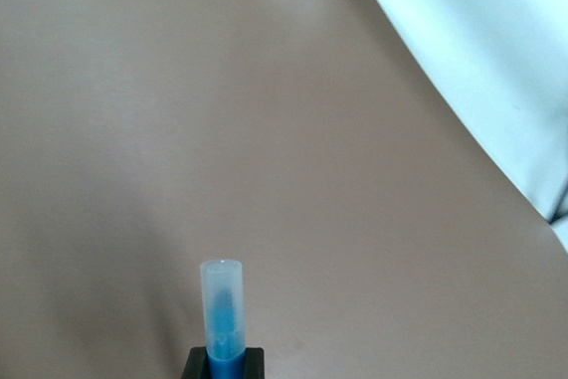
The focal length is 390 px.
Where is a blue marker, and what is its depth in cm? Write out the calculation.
Location: (222, 276)
Edge pixels: (209, 364), (243, 362)
Size in the image = sqrt((243 - 209)**2 + (364 - 362)**2) = 34 px
Actual size ~ 1.3 cm
Depth = focal length * actual size / size in the image = 390 * 1.3 / 34 = 14.9 cm
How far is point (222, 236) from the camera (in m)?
0.358
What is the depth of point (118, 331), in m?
0.328
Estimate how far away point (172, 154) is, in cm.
37.7
